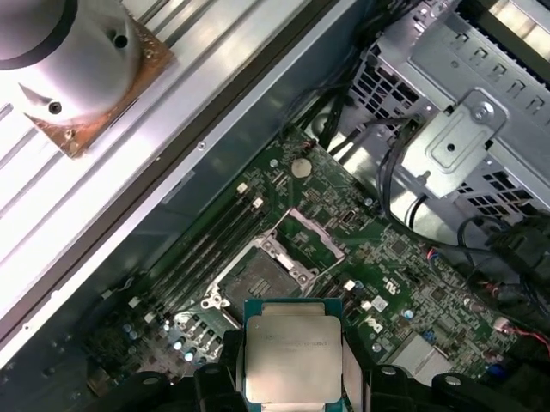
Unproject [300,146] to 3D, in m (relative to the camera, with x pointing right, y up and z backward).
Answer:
(0.027, 0.063, -0.340)

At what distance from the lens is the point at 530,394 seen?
0.905 feet

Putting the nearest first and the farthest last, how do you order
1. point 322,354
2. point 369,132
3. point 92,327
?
point 322,354
point 92,327
point 369,132

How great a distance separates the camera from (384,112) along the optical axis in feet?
1.079

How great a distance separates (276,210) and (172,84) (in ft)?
0.593

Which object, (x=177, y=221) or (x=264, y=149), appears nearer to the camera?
(x=177, y=221)

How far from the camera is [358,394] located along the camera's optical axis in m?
0.113

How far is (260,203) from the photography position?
319 millimetres

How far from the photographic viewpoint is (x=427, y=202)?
0.349 m

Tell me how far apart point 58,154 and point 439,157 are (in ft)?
1.221

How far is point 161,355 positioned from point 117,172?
193mm

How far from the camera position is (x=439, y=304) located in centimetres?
32.8

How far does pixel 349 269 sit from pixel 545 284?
0.154 m

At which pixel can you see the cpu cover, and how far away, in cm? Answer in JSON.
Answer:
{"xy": [323, 233], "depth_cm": 33.3}

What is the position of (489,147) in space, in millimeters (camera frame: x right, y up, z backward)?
(167, 48, -260)

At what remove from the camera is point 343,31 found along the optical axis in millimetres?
265

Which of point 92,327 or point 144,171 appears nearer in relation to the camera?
point 144,171

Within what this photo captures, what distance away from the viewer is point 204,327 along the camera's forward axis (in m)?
0.327
